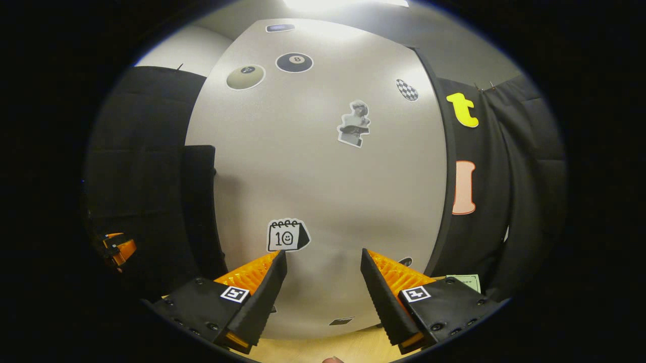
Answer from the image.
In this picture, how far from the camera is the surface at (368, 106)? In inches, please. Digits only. 6.9
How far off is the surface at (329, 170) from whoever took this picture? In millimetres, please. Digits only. 163
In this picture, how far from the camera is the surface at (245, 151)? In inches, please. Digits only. 5.4
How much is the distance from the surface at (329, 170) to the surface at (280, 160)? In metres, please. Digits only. 0.050
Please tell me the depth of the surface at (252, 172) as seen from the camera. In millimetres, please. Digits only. 140
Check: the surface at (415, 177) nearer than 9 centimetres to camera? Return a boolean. false
